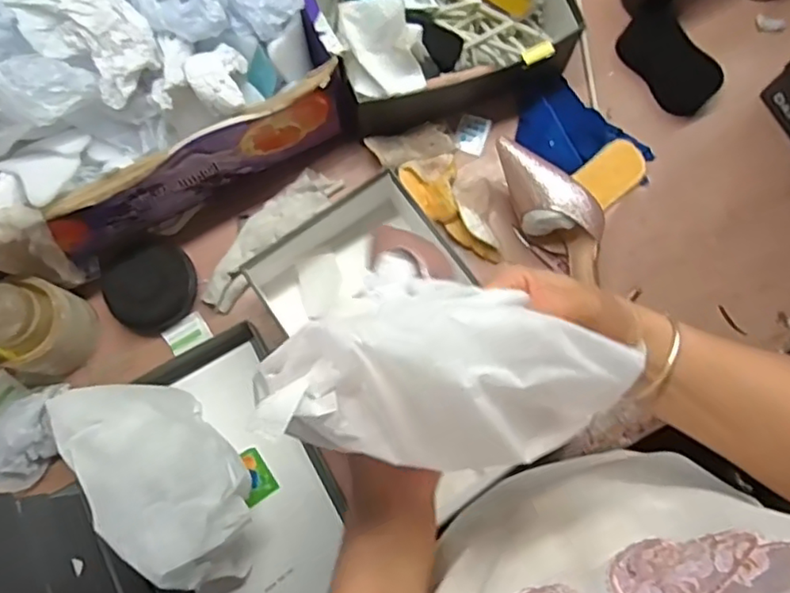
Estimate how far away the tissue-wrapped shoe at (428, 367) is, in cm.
30.2
